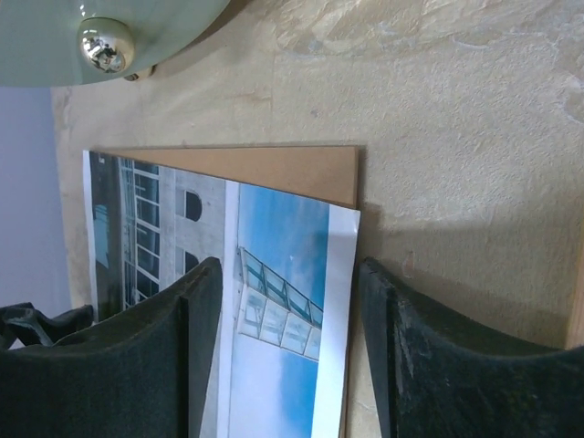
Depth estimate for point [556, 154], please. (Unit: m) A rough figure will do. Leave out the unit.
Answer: 0.10
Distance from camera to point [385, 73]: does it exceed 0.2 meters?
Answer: no
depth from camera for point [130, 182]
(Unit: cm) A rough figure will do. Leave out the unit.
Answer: 30
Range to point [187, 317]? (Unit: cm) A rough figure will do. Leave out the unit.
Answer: 10
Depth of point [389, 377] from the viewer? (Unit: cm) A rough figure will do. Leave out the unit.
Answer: 10
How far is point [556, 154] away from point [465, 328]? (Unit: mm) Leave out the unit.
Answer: 58
